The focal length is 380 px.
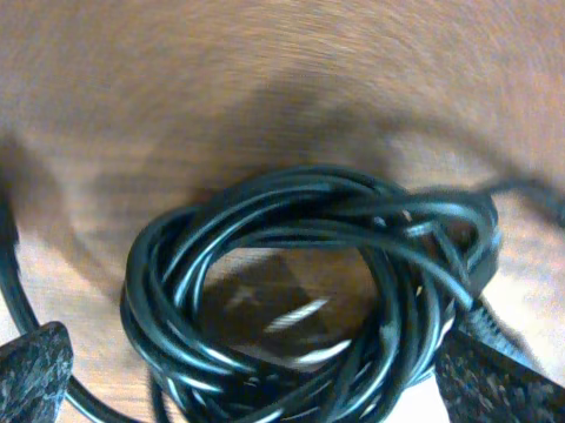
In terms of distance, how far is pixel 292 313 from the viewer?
152 mm

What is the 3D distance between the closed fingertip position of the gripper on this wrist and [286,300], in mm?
56

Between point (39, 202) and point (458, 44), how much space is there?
167mm

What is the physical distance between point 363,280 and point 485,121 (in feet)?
0.27

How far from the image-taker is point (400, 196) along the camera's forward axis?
0.425 ft

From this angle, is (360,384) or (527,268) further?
(527,268)

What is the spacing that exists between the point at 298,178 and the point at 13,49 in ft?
0.34

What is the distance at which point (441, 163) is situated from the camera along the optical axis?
157 millimetres

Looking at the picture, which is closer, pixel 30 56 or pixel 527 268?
pixel 30 56

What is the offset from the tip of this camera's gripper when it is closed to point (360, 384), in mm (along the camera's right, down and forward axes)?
(32, 24, 33)

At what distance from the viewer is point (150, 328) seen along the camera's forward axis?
0.388ft

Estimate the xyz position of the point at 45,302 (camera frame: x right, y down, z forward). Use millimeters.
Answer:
(-85, 33, 132)

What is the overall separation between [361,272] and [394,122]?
6.0 cm

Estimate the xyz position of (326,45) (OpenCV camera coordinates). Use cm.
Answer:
(1.6, -6.1, 14.1)

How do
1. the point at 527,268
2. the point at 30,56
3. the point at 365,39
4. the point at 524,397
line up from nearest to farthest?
the point at 524,397
the point at 30,56
the point at 365,39
the point at 527,268

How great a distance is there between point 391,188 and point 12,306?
13.9 cm

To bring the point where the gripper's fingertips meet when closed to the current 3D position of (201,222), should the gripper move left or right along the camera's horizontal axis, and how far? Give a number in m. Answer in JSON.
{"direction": "left", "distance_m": 0.021}

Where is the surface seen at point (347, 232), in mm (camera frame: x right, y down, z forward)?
(22, 7, 129)

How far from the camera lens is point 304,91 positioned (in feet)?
0.46

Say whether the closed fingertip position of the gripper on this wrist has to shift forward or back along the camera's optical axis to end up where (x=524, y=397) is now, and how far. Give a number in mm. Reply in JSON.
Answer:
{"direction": "back", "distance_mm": 25}

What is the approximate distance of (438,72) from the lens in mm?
152

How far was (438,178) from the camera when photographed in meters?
0.16

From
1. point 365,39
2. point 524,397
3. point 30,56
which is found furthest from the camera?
point 365,39

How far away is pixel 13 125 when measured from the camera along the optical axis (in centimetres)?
12.2

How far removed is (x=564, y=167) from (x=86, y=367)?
0.695 feet

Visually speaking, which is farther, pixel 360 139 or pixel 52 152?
pixel 360 139

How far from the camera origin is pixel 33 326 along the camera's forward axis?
127mm
